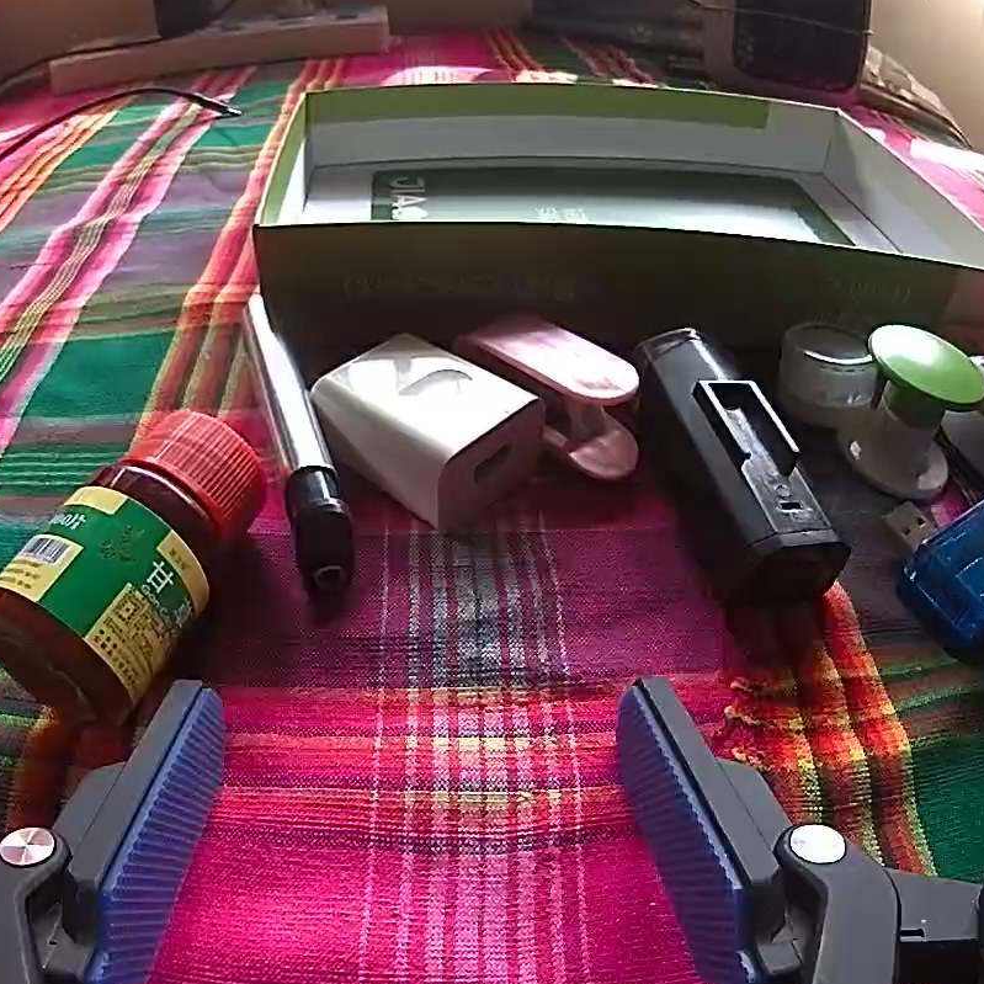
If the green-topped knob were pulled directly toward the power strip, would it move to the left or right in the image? left
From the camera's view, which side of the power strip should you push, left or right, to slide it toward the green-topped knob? left
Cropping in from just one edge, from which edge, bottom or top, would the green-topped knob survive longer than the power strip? top
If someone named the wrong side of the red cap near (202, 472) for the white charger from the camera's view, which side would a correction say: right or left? right
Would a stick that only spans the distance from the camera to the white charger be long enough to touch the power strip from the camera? no
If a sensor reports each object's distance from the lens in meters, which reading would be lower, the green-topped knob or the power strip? the green-topped knob
